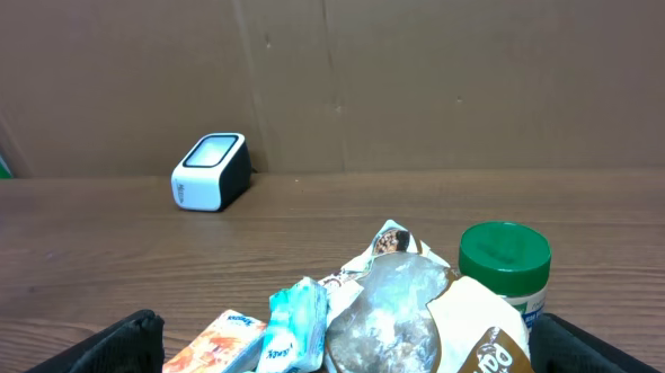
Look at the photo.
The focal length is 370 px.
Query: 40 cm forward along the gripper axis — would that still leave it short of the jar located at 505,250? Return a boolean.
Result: False
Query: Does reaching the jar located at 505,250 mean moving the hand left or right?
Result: Right, that's it.
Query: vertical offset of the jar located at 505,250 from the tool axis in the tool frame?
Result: Shift 7.9 cm down.
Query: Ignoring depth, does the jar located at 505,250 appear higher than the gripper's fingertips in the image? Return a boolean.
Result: True.
